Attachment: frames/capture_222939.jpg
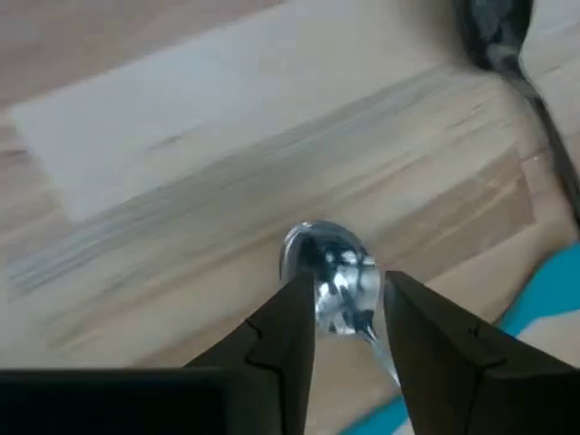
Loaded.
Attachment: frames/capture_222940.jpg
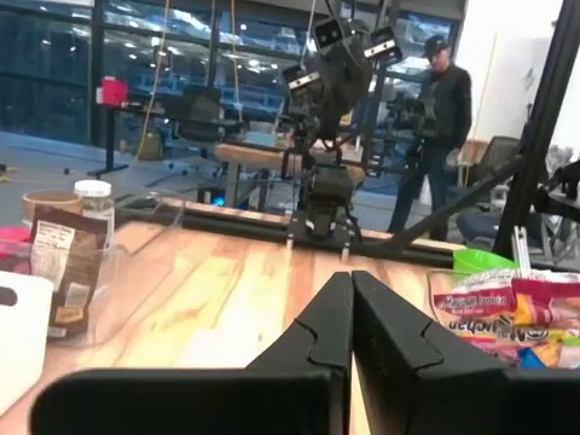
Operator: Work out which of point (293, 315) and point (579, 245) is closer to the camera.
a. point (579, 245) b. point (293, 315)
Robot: b.
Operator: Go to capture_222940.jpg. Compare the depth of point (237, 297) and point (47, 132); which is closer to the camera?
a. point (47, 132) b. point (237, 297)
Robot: b.
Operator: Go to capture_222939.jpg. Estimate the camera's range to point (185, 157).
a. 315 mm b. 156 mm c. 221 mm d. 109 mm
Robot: b.
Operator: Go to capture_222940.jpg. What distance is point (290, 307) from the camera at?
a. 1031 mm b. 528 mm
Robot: b.
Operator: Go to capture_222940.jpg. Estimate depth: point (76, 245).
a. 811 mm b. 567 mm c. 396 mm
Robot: c.
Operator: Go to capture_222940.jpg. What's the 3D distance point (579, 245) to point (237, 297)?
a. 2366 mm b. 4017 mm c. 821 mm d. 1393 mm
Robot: a.
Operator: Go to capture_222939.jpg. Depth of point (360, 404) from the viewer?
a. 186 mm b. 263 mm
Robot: a.
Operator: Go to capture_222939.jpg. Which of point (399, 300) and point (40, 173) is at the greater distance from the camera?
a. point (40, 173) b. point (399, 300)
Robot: a.
